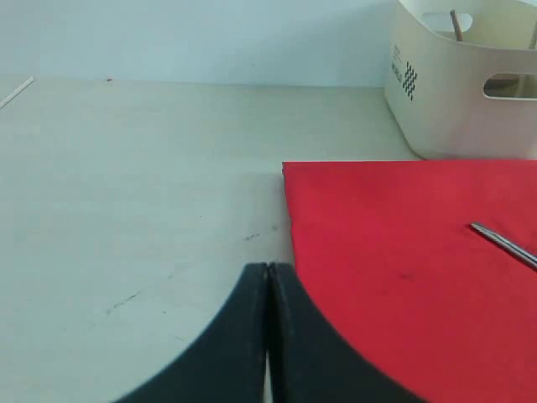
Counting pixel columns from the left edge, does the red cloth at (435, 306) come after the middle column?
yes
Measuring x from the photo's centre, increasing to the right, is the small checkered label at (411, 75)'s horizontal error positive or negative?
positive
